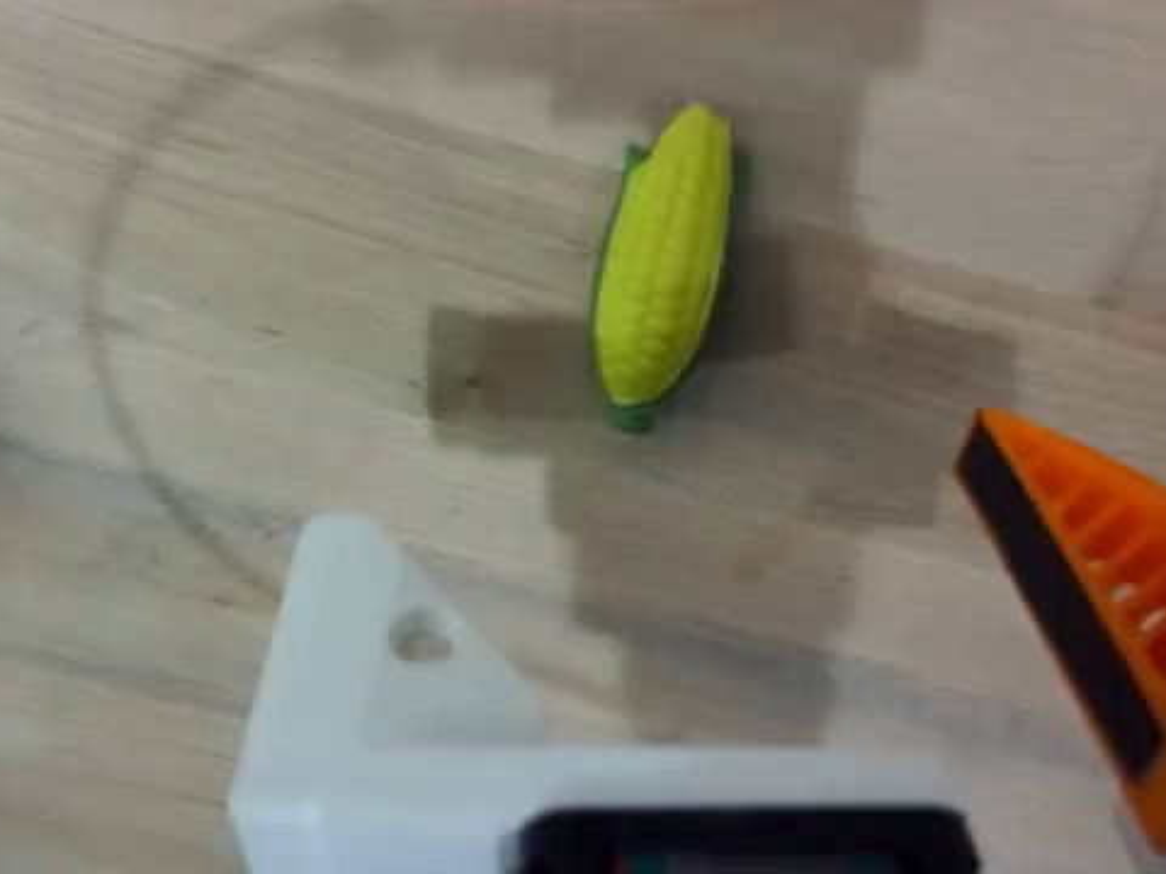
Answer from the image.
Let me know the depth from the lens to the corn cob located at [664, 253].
23.7 cm.

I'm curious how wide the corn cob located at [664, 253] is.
3.4 cm.

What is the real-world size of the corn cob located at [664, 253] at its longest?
9.5 cm.

